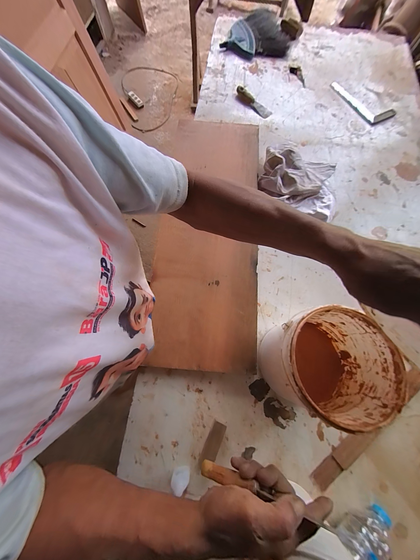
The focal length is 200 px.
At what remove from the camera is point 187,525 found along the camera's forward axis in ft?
0.692

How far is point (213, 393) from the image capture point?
456 mm

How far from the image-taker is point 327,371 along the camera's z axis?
0.454m

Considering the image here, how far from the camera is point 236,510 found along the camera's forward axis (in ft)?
0.657

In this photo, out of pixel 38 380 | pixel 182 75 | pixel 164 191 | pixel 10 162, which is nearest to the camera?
pixel 10 162

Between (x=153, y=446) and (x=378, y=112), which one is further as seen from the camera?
(x=378, y=112)

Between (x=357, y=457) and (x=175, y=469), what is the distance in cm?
39.2

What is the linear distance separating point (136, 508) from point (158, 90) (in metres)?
2.781

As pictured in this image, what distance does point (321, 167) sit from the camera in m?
0.649

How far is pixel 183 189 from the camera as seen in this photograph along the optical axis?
270mm

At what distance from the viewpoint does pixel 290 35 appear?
81.9 cm

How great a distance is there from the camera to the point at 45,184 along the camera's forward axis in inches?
6.15

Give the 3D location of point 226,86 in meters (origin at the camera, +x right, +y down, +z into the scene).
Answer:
(0.062, -0.738, 0.746)

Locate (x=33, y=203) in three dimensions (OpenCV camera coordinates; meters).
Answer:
(-0.133, -0.057, 0.147)

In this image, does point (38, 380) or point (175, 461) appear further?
point (175, 461)

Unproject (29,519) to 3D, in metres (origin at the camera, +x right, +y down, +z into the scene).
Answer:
(-0.201, 0.266, 0.217)

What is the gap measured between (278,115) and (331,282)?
2.147 feet

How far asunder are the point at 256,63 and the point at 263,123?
0.297 metres

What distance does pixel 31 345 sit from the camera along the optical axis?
0.152 m

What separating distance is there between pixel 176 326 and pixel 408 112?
113.9 centimetres

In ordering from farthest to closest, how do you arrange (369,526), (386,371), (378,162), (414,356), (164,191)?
(378,162)
(369,526)
(386,371)
(414,356)
(164,191)

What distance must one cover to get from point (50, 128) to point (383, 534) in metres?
0.753

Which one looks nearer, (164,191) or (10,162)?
(10,162)
